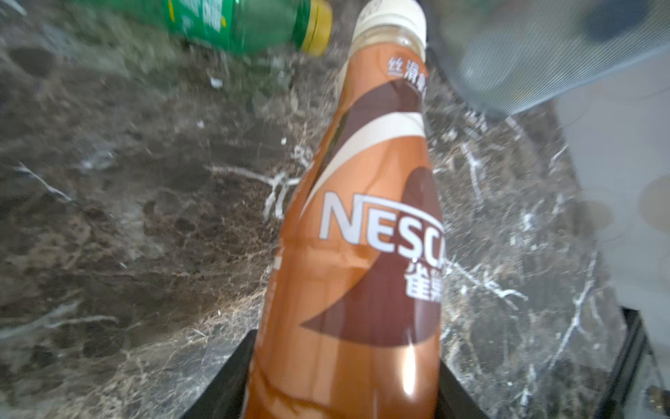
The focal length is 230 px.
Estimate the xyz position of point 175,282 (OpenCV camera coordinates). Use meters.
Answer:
(-0.090, 0.039, 0.134)

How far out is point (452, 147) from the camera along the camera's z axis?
0.266 m

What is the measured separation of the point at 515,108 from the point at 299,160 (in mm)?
281

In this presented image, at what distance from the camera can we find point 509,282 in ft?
0.908

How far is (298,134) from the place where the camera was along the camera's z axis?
0.602 feet

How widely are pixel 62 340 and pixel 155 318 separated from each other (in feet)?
0.119

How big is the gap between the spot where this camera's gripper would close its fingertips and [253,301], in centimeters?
7.6

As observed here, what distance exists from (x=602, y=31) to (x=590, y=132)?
1.168 ft

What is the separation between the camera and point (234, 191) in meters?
0.156

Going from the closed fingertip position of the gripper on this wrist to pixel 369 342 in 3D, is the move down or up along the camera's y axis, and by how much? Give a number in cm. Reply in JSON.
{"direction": "up", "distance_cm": 2.3}

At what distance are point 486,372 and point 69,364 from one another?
320 millimetres

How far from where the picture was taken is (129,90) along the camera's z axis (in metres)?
0.139

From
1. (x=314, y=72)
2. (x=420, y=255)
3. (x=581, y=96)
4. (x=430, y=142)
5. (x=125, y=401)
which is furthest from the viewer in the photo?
(x=581, y=96)

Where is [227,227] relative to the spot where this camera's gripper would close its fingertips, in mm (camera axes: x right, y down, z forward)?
(-67, -40, 57)

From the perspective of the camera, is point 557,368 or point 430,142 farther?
point 557,368

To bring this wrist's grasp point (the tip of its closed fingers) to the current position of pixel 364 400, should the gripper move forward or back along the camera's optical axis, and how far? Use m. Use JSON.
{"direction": "back", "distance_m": 0.043}

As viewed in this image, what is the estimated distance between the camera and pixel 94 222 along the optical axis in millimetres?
123

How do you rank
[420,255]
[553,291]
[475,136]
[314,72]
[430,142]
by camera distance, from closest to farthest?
[420,255]
[314,72]
[430,142]
[475,136]
[553,291]

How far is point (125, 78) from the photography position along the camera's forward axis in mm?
139

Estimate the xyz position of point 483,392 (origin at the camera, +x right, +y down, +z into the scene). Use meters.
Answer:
(0.149, 0.169, 0.230)

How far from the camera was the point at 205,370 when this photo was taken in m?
0.134

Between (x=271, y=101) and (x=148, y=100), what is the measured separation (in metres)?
0.076

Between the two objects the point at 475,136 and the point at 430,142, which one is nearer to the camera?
the point at 430,142

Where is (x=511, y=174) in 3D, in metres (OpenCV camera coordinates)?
(0.242, -0.044, 0.315)

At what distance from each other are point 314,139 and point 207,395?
0.162 meters

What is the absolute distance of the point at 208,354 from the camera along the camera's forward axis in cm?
13.6

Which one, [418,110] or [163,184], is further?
[163,184]
